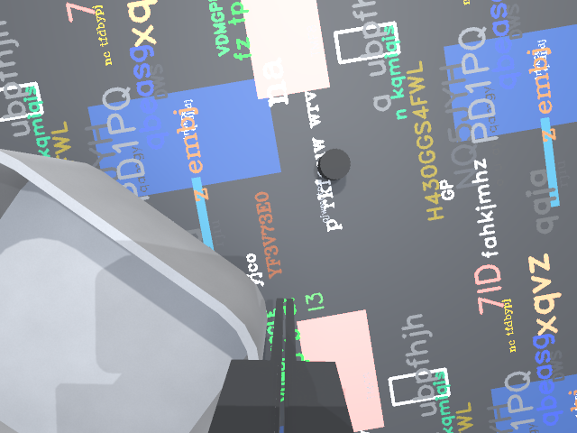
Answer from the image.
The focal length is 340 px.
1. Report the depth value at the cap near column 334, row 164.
The camera is 7.2 in from the cap near column 334, row 164.
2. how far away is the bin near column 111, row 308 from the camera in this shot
7.8 in or so.
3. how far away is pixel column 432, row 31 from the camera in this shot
Looks like 7.6 in.
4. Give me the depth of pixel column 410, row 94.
About 7.7 in from the camera.
